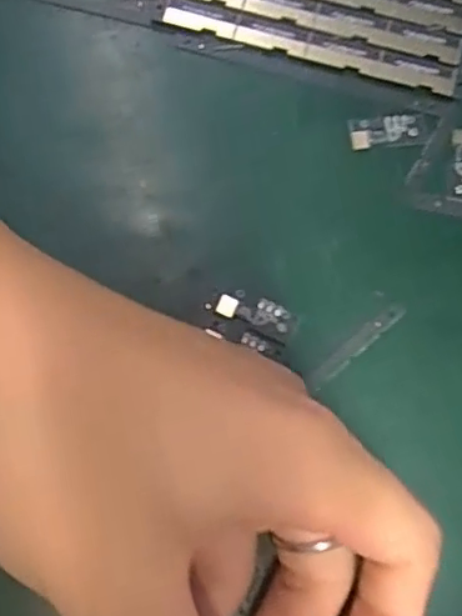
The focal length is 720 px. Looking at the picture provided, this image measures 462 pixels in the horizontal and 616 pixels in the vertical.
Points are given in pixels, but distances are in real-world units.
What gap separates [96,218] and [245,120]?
2.37 inches

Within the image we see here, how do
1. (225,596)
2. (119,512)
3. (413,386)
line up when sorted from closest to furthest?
(119,512), (225,596), (413,386)

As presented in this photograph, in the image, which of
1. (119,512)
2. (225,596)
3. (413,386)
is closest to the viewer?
(119,512)

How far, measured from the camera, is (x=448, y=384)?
228mm

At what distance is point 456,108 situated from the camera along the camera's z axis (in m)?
0.243

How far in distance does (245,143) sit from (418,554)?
0.443ft

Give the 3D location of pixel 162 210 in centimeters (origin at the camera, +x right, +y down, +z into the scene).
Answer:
(-2.2, -3.2, 23.4)

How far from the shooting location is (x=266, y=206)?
0.236 metres

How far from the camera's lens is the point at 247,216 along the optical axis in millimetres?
236

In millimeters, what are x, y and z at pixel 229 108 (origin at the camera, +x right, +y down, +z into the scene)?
(-1, -68, 241)

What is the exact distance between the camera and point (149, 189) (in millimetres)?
234

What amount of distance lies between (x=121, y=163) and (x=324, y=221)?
70 mm

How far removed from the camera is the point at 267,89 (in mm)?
242

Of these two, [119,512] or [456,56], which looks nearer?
[119,512]

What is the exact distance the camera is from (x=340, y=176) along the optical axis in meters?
0.238

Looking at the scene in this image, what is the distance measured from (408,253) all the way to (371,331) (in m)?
0.029

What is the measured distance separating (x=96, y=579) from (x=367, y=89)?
0.175 metres

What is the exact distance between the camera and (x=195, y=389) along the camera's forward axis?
155 millimetres

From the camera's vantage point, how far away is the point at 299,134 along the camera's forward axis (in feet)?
0.789

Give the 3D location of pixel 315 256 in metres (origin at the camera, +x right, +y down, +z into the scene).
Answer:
(0.027, -0.017, 0.231)

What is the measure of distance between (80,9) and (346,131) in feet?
0.336

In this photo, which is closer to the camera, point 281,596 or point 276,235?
point 281,596

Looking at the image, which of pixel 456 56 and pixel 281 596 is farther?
pixel 456 56
